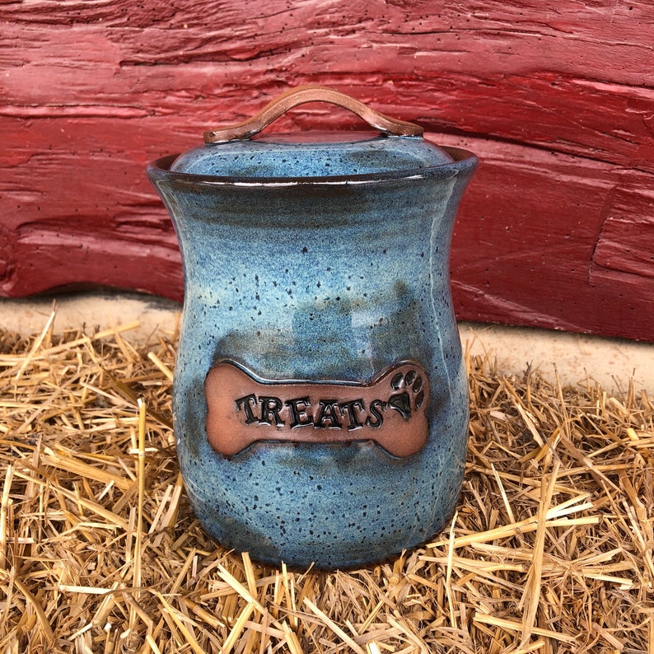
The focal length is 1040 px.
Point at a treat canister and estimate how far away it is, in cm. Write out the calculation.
Position in the image: (319, 336)
Opposite edges: (309, 89), (329, 567)
Size in the image = sqrt((329 - 309)^2 + (567 - 89)^2) = 478 px
Actual size ≈ 21.3 cm
Distance = focal length * actual size / size in the image = 1040 * 21.3 / 478 = 46.3 cm
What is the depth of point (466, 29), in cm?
63.9
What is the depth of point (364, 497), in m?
0.474
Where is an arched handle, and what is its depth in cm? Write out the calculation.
Position in the image: (311, 97)
Opposite edges: (204, 133), (418, 125)
Size in the image = sqrt((418 - 204)^2 + (133 - 125)^2) = 214 px
Actual size ≈ 10.0 cm
Distance = focal length * actual size / size in the image = 1040 * 10.0 / 214 = 48.6 cm
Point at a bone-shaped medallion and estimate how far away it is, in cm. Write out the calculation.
Position in the image: (316, 410)
Opposite edges: (207, 408), (425, 410)
Size in the image = sqrt((425 - 207)^2 + (410 - 408)^2) = 218 px
Actual size ≈ 9.6 cm
Distance = focal length * actual size / size in the image = 1040 * 9.6 / 218 = 45.8 cm
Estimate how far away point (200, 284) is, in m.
0.481
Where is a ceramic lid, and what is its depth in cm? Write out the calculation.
Position in the image: (311, 145)
Opposite edges: (173, 162), (442, 150)
Size in the image = sqrt((442 - 173)^2 + (162 - 150)^2) = 269 px
Actual size ≈ 12.2 cm
Distance = focal length * actual size / size in the image = 1040 * 12.2 / 269 = 47.2 cm
